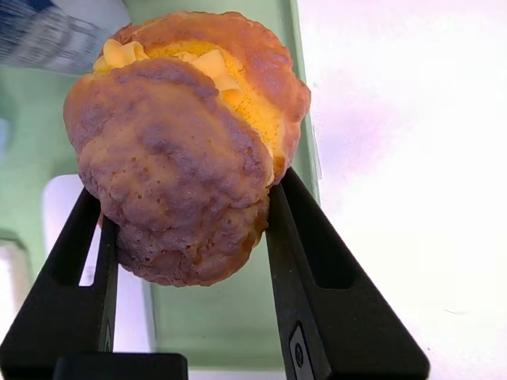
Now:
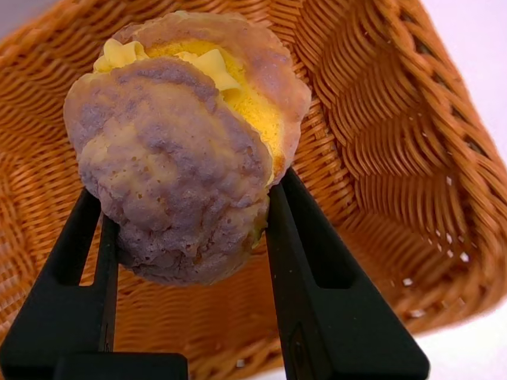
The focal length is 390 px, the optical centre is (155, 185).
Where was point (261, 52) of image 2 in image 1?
moved
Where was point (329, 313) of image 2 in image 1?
on the gripper
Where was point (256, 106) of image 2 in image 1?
moved
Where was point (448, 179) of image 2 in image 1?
out of view
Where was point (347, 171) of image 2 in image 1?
out of view
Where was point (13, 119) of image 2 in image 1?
out of view
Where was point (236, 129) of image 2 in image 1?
moved
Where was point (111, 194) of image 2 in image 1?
moved
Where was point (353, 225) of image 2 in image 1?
out of view
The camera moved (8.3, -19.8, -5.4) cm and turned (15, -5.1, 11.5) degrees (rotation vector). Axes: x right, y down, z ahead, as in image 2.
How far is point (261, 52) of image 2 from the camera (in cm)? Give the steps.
In image 1: it moved, so can't triangulate
Estimated depth: about 10.3 cm
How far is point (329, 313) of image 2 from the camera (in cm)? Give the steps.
In image 1: it moves with the camera, so can't triangulate
Estimated depth: about 7.6 cm
